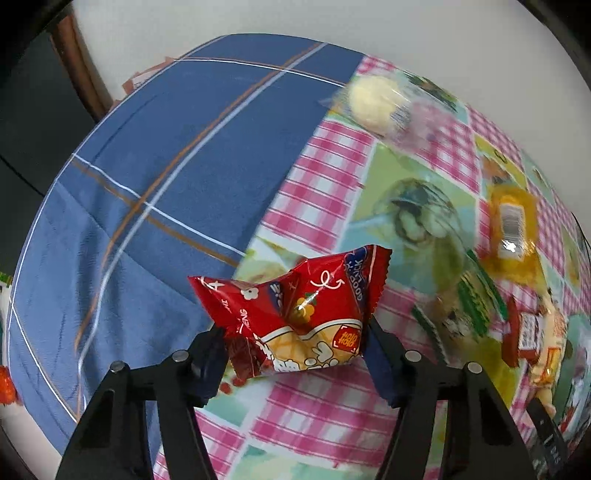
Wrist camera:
How much distance separates the camera from point x=416, y=355?
(A) 7cm (B) 5cm
=> (A) 7cm
need distance point x=324, y=85 to point x=266, y=152
(A) 7cm (B) 4cm (C) 2cm (D) 13cm
=> (D) 13cm
More than 30cm between the camera and point x=392, y=88?
(A) Yes (B) No
=> (B) No
What's the camera depth reading for point x=461, y=288?
(A) 23cm (B) 48cm (C) 11cm
=> (C) 11cm
From where the camera stands, is point x=215, y=195 or point x=298, y=132 closer?
(A) point x=215, y=195 (B) point x=298, y=132
=> (A) point x=215, y=195
Please report the distance between the lens and point x=266, y=152.
(A) 33cm (B) 68cm (C) 16cm
=> (C) 16cm
need distance point x=461, y=288 to point x=298, y=132
(A) 17cm (B) 31cm
=> (A) 17cm
How much distance separates the camera from point x=324, y=85?
(A) 20cm (B) 30cm (C) 65cm (D) 44cm
=> (A) 20cm
